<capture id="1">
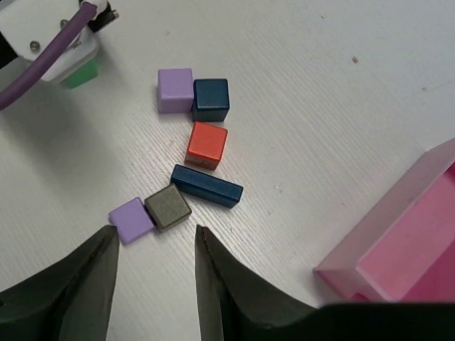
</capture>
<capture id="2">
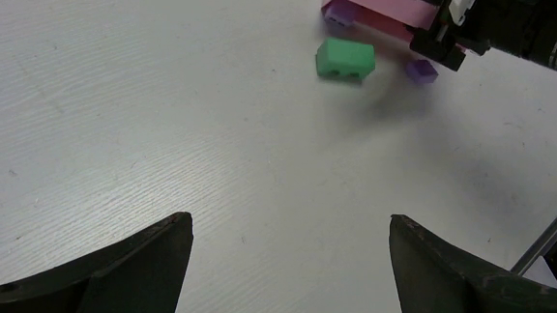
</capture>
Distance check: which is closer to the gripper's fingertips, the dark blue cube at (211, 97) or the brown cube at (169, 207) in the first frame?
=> brown cube
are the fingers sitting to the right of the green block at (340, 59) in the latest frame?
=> No.
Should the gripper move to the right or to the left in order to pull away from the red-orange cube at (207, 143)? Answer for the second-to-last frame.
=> left
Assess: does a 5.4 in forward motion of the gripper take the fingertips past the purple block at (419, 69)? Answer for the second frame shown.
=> No.
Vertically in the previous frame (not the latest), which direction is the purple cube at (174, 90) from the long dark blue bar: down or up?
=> up
